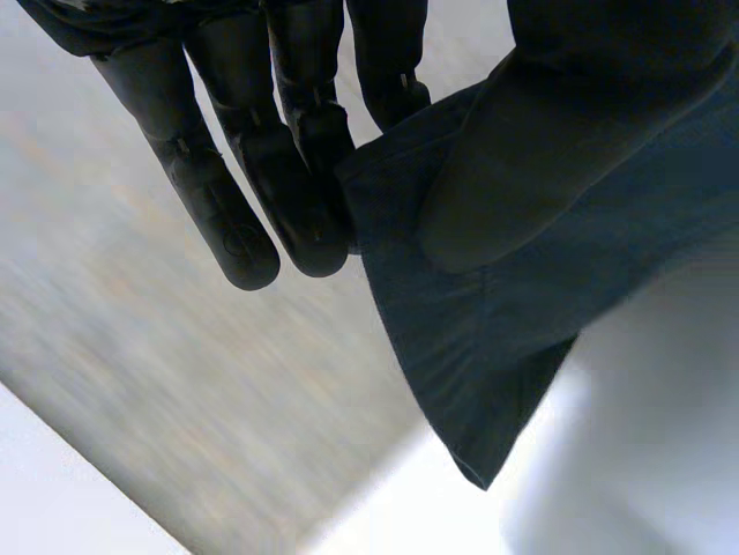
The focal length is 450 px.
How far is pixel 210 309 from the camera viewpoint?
1.876 feet

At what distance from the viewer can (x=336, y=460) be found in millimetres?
588

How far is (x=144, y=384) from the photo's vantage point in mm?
565

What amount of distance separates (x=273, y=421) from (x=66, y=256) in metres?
0.328

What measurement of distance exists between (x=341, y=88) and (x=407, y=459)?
1.584 feet

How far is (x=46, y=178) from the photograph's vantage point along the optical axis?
551mm

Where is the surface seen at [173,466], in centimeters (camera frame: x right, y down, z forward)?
(-24.8, 23.4, 56.8)

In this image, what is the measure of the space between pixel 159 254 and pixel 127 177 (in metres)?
0.103

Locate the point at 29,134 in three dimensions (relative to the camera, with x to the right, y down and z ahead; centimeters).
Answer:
(-41.6, -17.9, 54.8)

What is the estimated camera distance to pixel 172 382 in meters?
0.568

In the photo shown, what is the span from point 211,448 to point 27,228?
354mm

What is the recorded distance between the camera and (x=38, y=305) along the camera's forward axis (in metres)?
0.552

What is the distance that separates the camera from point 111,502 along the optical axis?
21.17 inches

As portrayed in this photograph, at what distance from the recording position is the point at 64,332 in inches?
21.86
